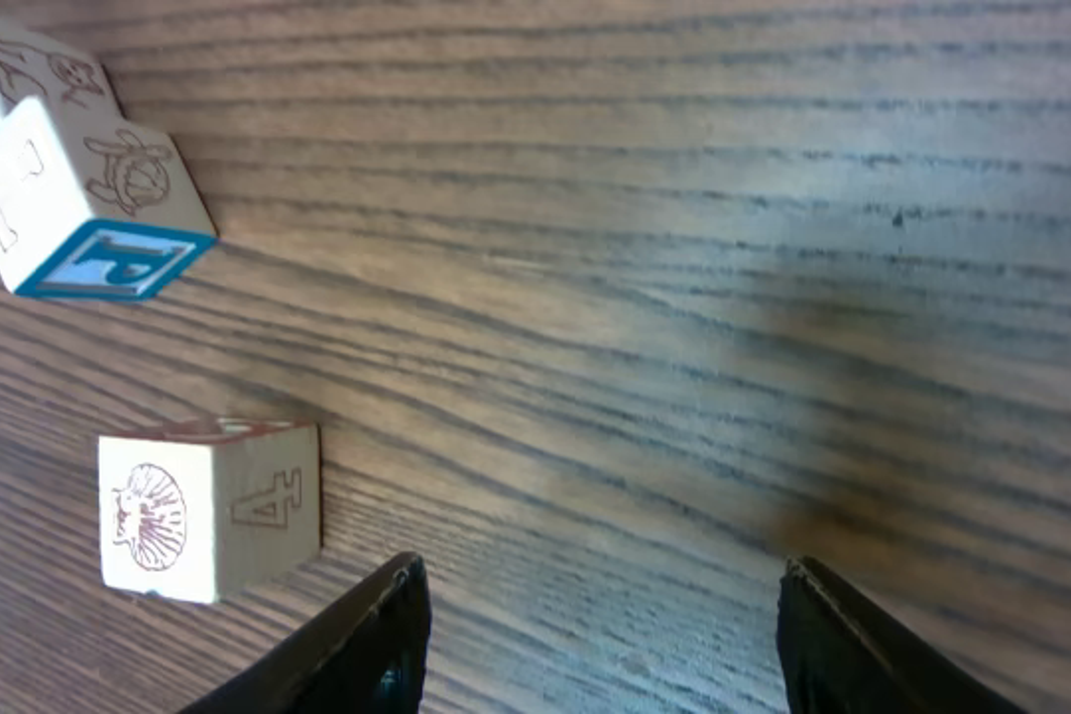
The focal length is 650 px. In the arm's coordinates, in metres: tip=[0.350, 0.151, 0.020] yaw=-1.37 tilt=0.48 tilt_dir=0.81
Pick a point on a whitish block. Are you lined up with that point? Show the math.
Whitish block: pixel (26, 66)
Spot straight below the gripper: (645, 530)
Error right in the image ≈ -0.138 m
Error up in the image ≈ 0.096 m
Image right, in the arm's axes = (cos(yaw), sin(yaw)) = (cos(-1.37), sin(-1.37)) = (0.199, -0.980)
Image up, in the arm's axes = (-sin(yaw), cos(yaw)) = (0.980, 0.199)
Move = error right × image right + error up × image up = -0.138 × (0.199, -0.980) + 0.096 × (0.980, 0.199) = (0.067, 0.154) m
Target = tip + move = (0.350, 0.151) + (0.067, 0.154) = (0.417, 0.305) m
Length of the move = √(0.067² + 0.154²) = 0.168 m
Lined up (within 0.02 m)? 0.168 ≥ 0.02, so no
